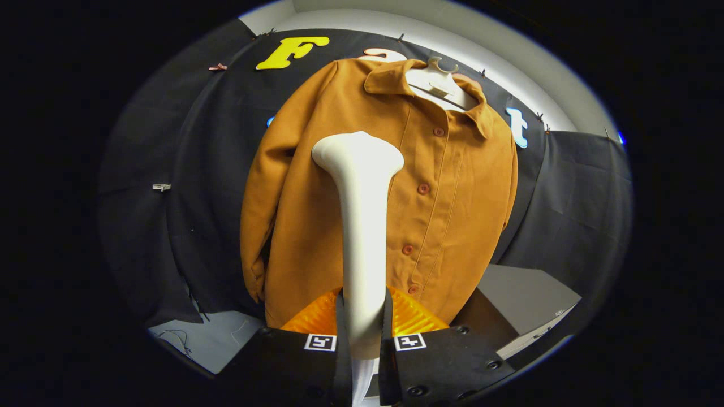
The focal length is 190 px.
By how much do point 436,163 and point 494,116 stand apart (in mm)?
207

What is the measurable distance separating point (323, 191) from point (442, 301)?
27.6cm

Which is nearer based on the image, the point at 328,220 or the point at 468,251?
the point at 328,220

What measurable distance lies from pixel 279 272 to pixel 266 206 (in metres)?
0.103

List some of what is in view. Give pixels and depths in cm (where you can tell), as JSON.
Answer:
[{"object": "grey box-like block", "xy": [520, 299]}, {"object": "jacket", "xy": [394, 193], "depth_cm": 24.0}, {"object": "pale hanger", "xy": [438, 77]}]

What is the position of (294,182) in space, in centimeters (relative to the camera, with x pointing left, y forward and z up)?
(8.9, 21.4, 4.0)

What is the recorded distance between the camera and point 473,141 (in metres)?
0.239

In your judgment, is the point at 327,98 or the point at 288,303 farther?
the point at 288,303

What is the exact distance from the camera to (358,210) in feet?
0.404

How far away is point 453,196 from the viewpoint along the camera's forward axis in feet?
0.810

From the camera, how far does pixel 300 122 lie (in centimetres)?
21.7

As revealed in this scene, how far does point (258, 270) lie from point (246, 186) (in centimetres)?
15.6

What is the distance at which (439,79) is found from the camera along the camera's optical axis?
0.765 feet

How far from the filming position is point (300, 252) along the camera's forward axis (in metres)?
0.223

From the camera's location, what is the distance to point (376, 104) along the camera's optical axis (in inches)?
8.61

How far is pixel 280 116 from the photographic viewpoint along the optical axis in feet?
0.685

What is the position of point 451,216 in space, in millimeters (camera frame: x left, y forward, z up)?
(-124, 250, -8)

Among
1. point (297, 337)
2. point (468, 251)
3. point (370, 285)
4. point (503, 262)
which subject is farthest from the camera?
point (503, 262)
